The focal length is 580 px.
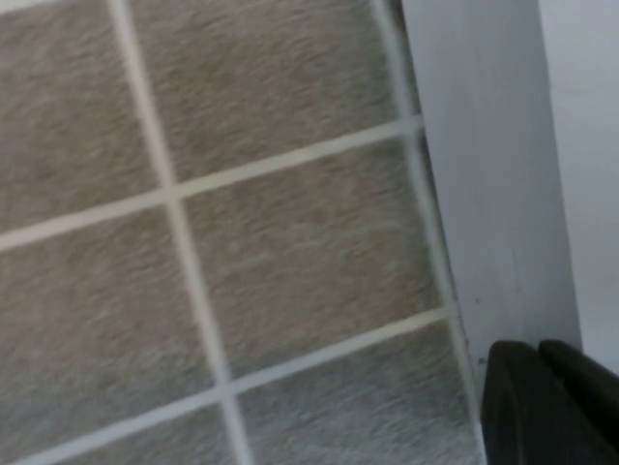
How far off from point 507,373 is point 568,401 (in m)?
0.013

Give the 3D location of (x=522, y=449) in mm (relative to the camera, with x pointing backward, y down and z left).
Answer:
(-78, 27, -29)

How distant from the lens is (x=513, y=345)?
11.0 cm

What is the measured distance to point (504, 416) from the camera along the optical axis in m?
0.100

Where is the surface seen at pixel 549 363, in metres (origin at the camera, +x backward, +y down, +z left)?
(-0.102, 0.021, -0.042)

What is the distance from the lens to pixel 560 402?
8.7cm

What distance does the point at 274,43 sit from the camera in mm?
148

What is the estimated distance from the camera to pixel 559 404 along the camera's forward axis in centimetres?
8.7

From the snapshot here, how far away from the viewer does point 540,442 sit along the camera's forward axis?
0.077 metres

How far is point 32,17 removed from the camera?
0.455 feet

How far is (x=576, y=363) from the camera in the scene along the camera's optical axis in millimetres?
100

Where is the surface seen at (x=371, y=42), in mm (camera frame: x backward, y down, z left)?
(-153, -52, -17)

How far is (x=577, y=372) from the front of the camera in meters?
0.097
